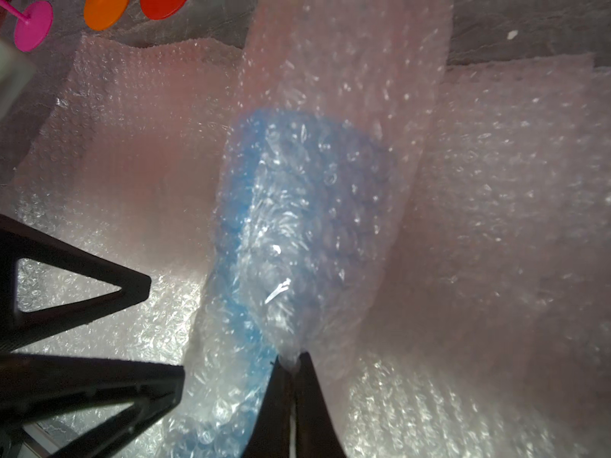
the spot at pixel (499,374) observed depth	0.145 m
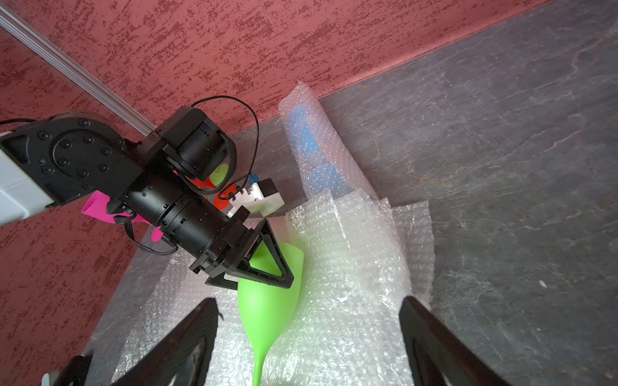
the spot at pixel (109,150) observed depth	0.184 m
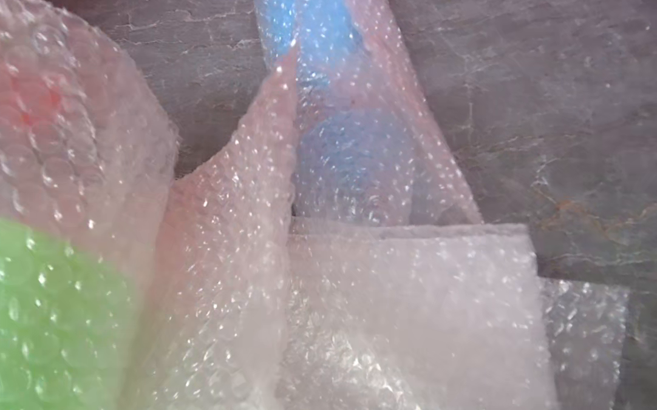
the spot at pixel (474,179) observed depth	0.297 m
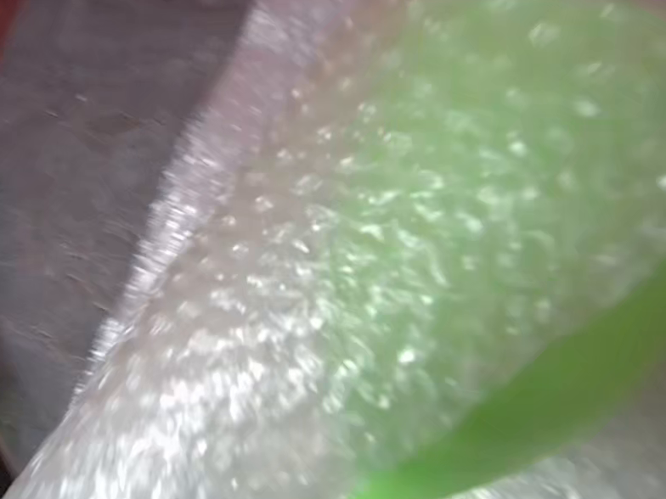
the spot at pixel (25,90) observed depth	0.425 m
